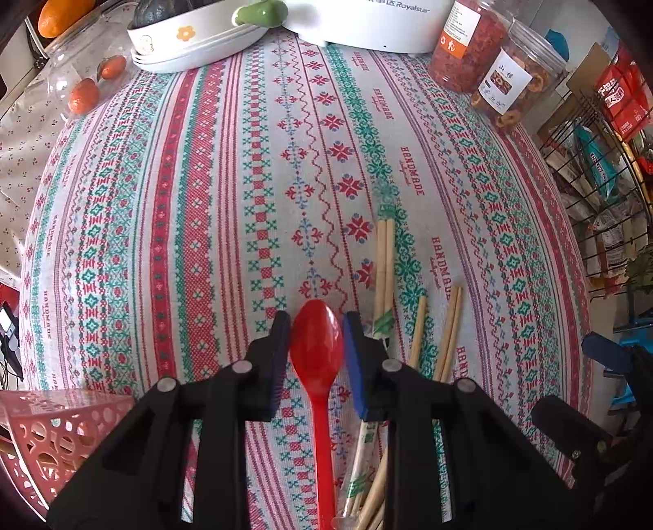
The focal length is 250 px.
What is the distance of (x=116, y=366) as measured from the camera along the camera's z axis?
112 mm

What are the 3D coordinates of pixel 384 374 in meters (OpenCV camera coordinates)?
(0.023, 0.039, 0.075)

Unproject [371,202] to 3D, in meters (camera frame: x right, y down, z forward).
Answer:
(0.035, -0.034, 0.150)

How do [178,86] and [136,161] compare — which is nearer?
[136,161]

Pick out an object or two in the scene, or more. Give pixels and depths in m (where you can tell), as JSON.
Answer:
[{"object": "counter", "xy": [229, 196], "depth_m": 0.146}, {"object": "red spoon", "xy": [317, 351], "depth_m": 0.117}, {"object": "pink perforated basket", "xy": [49, 432]}]

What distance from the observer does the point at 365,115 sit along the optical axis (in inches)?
6.72

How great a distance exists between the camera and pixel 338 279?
5.33 inches

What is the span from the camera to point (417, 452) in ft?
0.14

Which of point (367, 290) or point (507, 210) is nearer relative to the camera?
point (367, 290)

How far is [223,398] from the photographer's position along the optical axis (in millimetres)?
63

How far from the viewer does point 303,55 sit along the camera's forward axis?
0.19 meters

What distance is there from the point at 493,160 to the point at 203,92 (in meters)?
0.26

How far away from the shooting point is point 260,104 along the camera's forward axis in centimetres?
16.9

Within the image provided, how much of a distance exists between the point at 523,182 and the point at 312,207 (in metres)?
0.20

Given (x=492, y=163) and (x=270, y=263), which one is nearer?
(x=270, y=263)

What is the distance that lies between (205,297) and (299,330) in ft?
0.18

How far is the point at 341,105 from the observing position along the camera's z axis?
0.563 ft

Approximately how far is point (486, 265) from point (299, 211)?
0.424 ft
